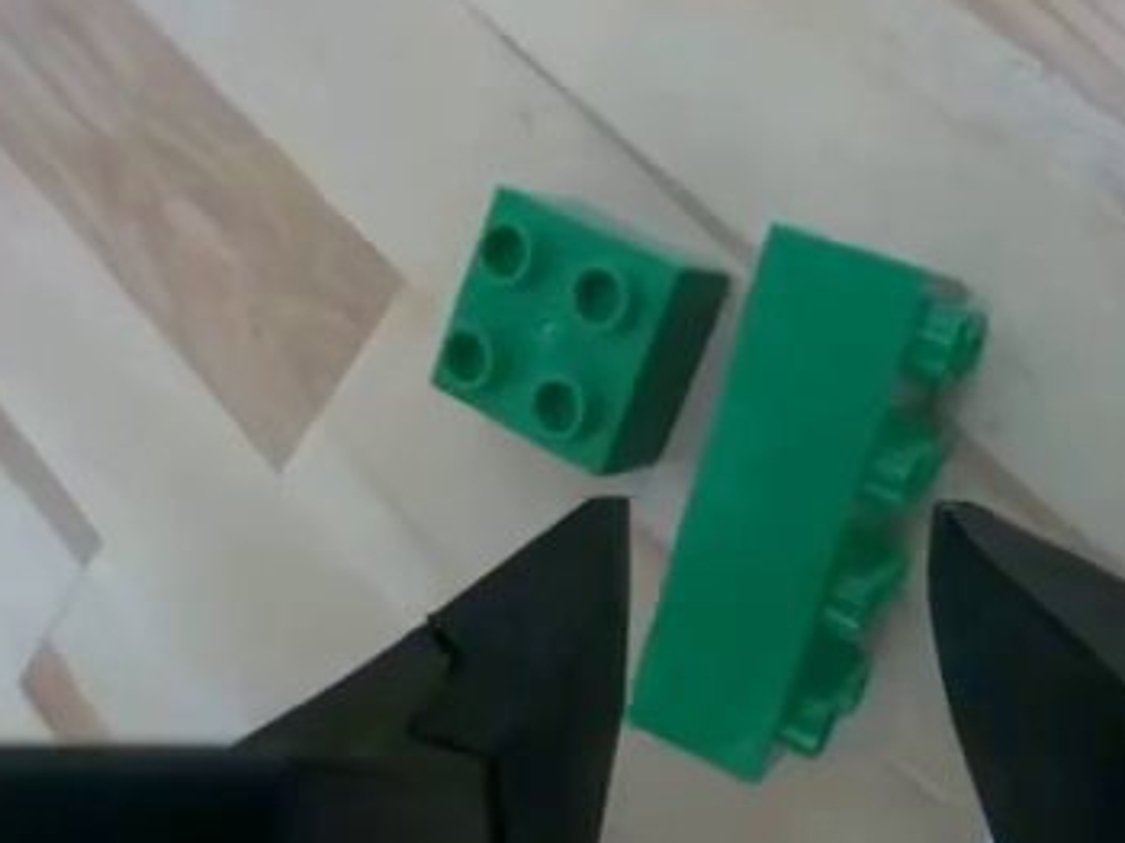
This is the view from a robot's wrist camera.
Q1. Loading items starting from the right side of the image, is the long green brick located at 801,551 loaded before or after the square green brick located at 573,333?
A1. before

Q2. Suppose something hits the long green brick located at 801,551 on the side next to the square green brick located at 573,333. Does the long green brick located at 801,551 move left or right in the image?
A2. right

